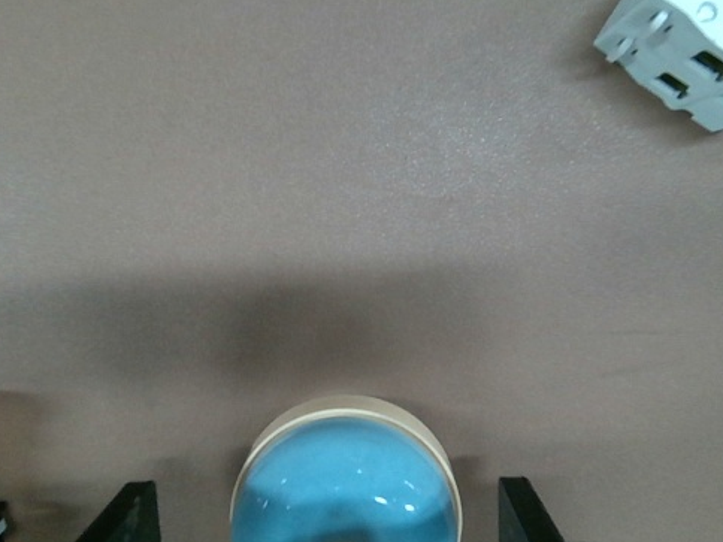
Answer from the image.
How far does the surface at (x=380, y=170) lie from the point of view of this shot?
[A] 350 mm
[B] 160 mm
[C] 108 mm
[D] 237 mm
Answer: B
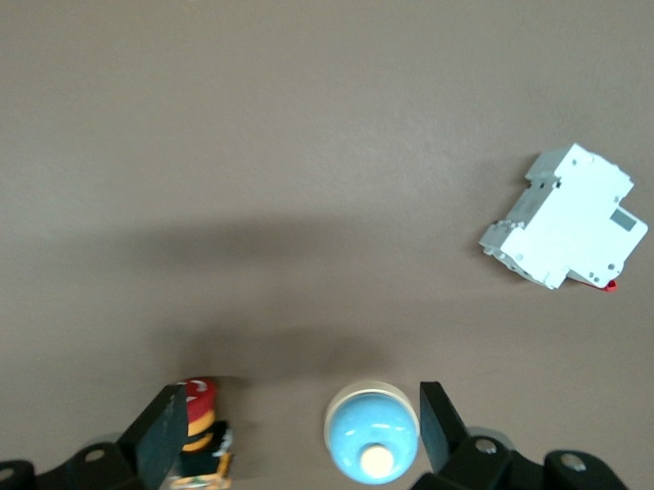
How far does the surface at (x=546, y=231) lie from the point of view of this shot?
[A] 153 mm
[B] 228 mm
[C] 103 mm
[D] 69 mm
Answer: B
